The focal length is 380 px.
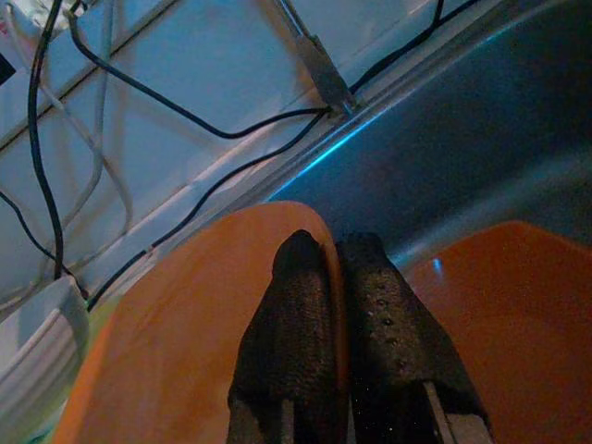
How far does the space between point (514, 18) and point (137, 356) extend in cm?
40.9

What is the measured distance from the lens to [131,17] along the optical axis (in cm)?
36.8

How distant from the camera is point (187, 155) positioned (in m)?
0.446

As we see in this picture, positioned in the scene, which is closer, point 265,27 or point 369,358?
point 369,358

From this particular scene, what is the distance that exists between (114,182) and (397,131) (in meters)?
0.328

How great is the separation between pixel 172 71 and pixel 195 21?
0.056m

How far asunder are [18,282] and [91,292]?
86 millimetres

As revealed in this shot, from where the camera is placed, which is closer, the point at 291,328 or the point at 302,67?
the point at 291,328

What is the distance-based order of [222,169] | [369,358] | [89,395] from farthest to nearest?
[222,169]
[89,395]
[369,358]

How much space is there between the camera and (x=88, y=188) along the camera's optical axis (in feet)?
1.409

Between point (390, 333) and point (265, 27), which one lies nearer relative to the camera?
point (390, 333)

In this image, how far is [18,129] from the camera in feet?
1.275

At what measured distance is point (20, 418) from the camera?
0.826ft

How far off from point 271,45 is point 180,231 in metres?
0.238

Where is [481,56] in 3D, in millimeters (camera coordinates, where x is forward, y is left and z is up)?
(350, -177, 161)

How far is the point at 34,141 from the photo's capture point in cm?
34.8

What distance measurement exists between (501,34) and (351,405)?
0.393 meters

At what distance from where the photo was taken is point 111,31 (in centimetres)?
36.8

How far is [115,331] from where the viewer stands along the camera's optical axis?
209mm

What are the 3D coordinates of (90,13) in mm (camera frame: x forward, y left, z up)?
(353, 196, 204)

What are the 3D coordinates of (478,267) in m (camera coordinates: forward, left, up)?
(0.331, -0.163, -0.037)

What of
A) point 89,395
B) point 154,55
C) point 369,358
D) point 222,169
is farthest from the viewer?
point 222,169

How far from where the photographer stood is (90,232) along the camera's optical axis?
46.8 centimetres
